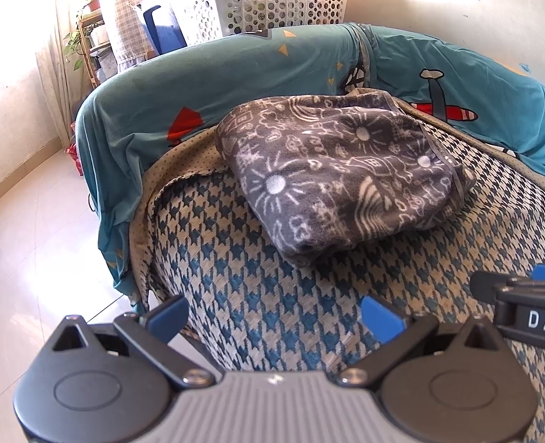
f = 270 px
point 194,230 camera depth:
28.8 centimeters
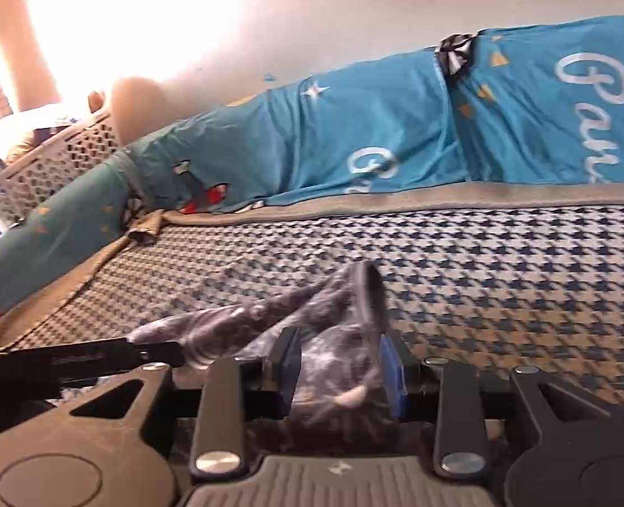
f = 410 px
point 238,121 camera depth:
66.2 centimeters
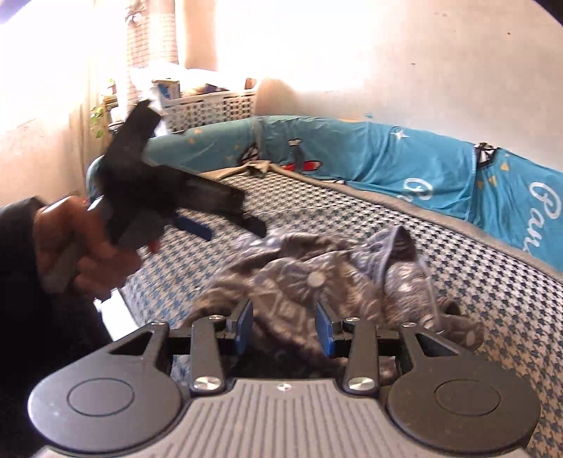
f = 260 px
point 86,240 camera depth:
17.6 centimeters
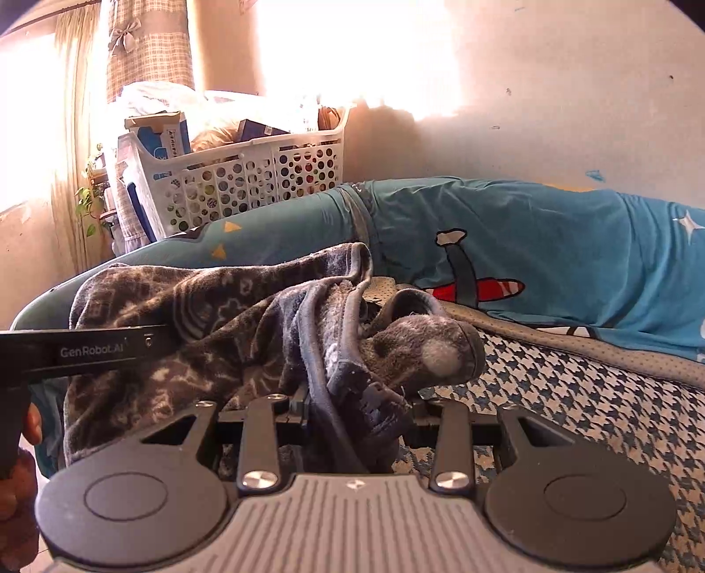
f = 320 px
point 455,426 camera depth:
8.0 centimeters
